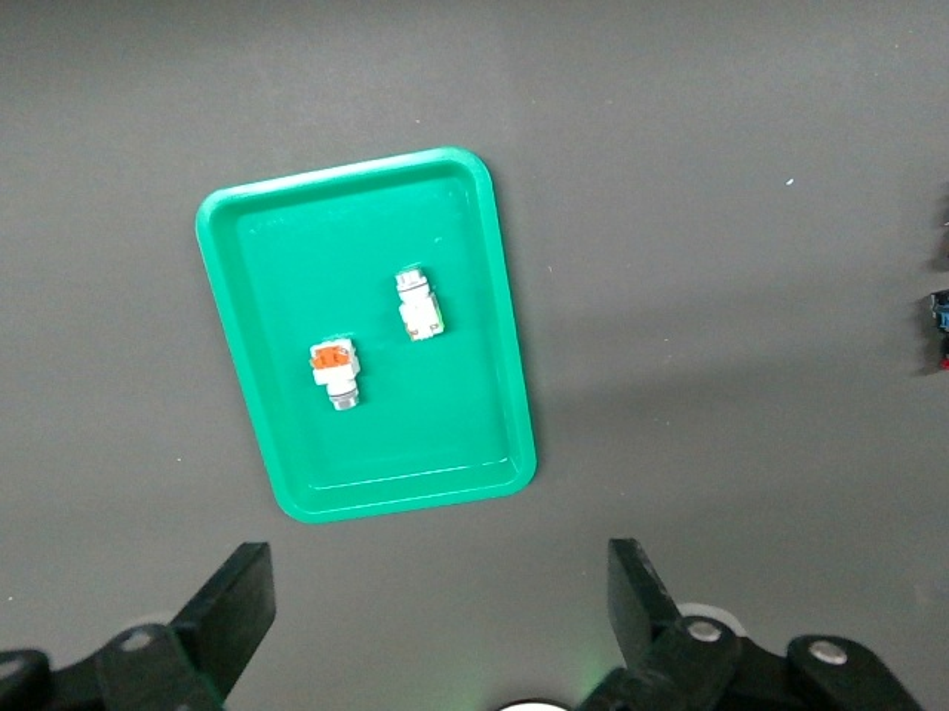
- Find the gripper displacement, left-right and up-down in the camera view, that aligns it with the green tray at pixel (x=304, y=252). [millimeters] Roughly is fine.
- Left: 152 mm and up: 131 mm.
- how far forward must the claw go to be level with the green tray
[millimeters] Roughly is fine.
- 382 mm.
